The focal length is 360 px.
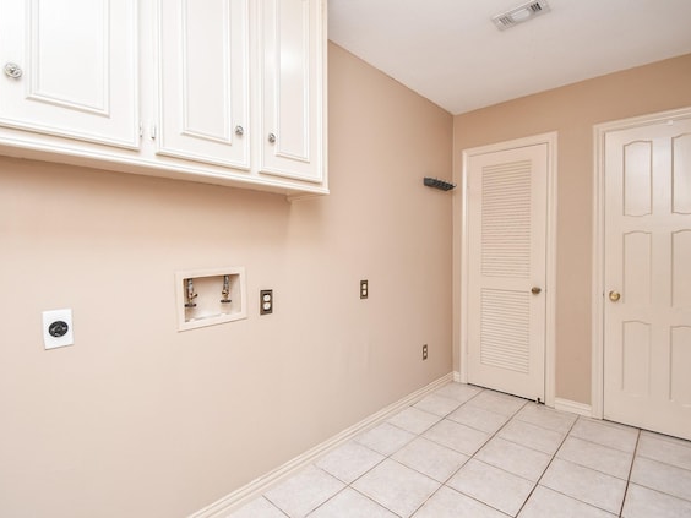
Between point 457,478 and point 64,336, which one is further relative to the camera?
point 457,478

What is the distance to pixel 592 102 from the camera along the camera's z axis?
2.76 meters

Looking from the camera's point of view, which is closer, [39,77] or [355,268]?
[39,77]

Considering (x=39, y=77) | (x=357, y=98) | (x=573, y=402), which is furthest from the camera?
(x=573, y=402)

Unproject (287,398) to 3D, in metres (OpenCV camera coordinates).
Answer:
(-0.32, 0.77, 2.00)

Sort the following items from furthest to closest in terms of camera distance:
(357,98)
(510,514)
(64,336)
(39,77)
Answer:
1. (357,98)
2. (510,514)
3. (64,336)
4. (39,77)

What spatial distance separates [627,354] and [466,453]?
4.67 feet

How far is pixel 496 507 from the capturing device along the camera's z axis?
1.81 m

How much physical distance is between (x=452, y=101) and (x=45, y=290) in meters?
3.06

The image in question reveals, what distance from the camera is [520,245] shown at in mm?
3094

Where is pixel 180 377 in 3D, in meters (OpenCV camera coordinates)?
(-0.72, 0.52, 1.56)

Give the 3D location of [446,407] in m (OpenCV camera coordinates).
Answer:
(0.79, 1.17, 2.92)

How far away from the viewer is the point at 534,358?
3.04 meters

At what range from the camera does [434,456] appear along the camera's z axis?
223 cm

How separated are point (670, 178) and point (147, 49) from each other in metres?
3.09

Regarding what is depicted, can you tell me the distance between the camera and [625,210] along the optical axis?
8.69ft

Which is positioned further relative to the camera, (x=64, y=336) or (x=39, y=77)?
(x=64, y=336)

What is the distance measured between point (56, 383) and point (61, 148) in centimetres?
81

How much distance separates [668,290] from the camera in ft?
8.28

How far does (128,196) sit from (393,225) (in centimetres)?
182

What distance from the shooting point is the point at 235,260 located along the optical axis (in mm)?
1754

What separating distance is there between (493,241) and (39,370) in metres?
3.12

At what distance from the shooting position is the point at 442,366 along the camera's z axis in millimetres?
3363
